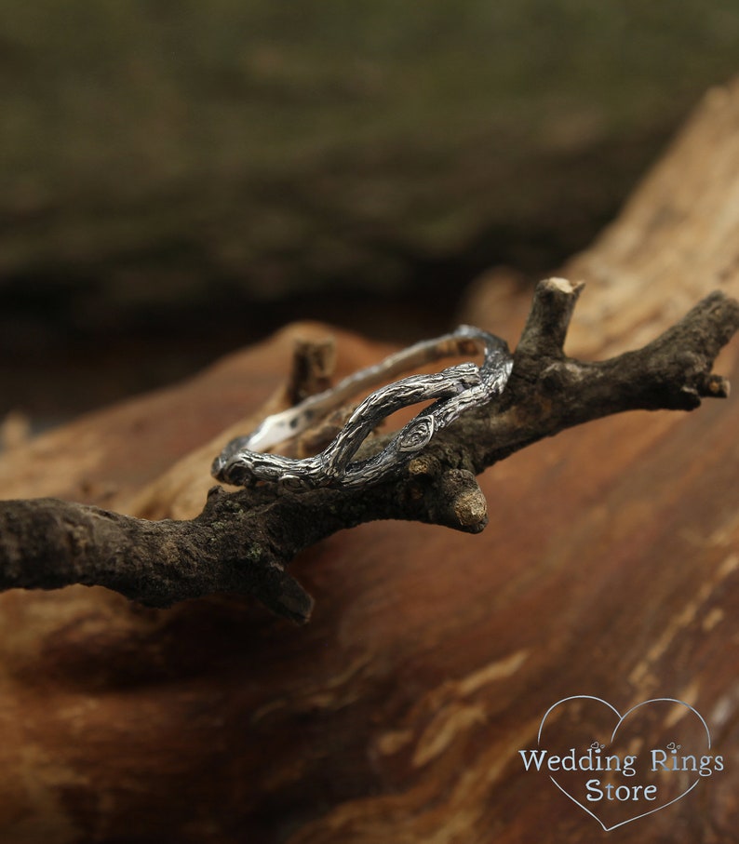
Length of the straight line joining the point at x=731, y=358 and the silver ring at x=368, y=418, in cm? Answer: 4.8
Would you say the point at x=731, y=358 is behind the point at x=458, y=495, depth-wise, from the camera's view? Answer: Yes
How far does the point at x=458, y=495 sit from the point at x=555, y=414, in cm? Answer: 1.4
